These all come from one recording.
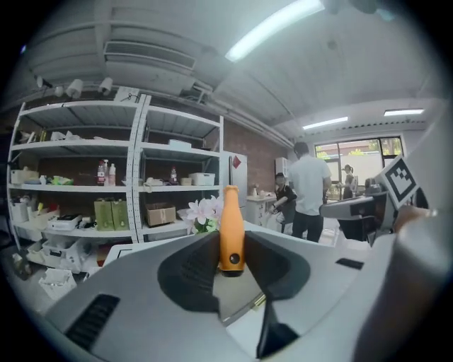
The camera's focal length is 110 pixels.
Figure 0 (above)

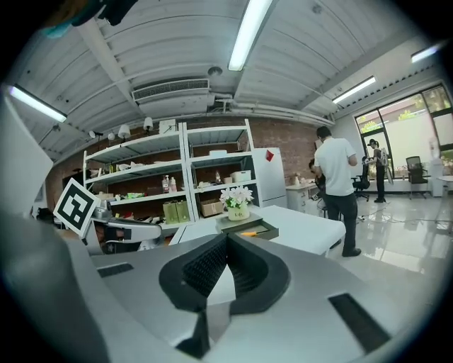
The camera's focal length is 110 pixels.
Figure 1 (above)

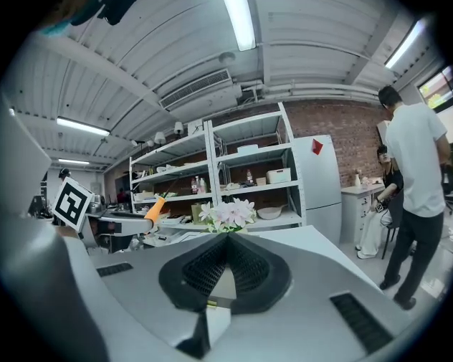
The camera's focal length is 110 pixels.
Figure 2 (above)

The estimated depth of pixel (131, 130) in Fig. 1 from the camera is 5.7 ft.
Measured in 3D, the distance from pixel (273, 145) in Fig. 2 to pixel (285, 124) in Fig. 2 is 0.9 ft.
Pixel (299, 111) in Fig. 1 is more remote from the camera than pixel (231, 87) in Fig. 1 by 1.3 ft.
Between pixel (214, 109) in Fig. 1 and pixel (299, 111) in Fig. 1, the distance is 7.0 ft.
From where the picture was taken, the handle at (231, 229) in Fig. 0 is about 0.3 ft away.
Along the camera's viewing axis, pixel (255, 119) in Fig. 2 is 3.9 ft out.
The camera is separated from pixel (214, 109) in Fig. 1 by 6.6 ft.
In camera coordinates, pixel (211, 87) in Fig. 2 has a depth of 4.5 ft.
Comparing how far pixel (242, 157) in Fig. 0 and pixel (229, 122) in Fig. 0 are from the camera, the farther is pixel (229, 122) in Fig. 0.
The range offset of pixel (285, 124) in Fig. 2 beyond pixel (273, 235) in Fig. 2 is 1.8 ft.
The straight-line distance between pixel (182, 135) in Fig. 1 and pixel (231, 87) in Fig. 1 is 4.8 ft.
